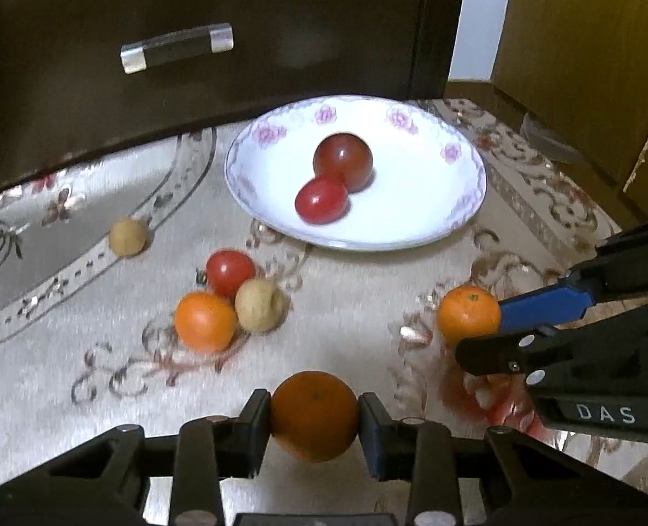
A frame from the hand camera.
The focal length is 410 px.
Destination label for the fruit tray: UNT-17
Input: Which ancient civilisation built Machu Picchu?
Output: The Inca
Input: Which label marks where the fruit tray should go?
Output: The fruit tray should go to the place labelled UNT-17.
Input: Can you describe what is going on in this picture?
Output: Small round fruits and tomatoes are spread over a shiny, patterned tablecloth, with some of them sitting on a shallow dish. Black gripper jaws reach in from the bottom around an orange fruit, and another black and blue gripper comes in from the right. Dark brown furniture with a handle stands behind it all.
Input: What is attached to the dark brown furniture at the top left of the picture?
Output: A metallic handle
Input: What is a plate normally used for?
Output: It is normally used for holding or serving food.
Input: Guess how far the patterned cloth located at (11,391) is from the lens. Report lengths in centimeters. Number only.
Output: 18.1
